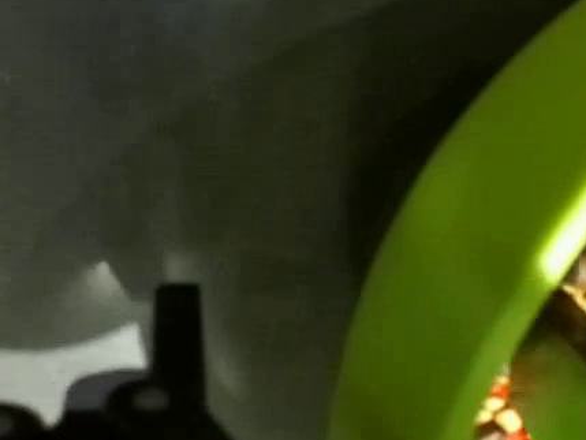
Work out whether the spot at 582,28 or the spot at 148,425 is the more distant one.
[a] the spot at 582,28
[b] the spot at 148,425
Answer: [a] the spot at 582,28
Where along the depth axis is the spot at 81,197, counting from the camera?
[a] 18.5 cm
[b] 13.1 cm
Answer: [a] 18.5 cm
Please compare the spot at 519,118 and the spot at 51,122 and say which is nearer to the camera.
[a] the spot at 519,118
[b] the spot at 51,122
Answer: [a] the spot at 519,118
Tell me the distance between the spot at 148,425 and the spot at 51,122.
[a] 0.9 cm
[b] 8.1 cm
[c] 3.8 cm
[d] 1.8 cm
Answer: [b] 8.1 cm
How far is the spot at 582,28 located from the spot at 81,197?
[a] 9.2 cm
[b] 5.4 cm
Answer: [a] 9.2 cm
